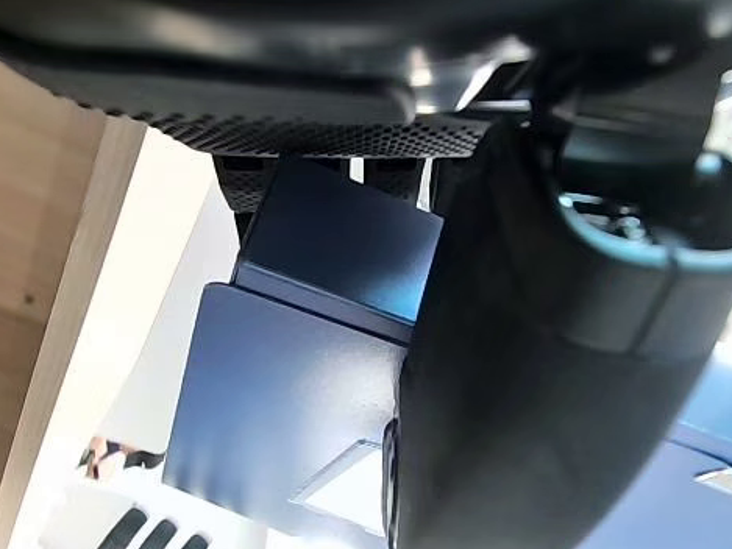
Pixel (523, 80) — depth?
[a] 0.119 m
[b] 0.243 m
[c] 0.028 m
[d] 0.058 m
[d]
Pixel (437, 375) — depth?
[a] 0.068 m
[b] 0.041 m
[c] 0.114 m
[a]
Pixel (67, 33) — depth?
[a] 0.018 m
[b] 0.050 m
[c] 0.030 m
[b]
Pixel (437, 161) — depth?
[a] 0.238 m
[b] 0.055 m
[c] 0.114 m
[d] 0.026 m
[c]
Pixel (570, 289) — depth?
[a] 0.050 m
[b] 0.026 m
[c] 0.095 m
[a]
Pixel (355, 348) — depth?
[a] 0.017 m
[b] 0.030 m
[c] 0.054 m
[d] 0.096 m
[d]
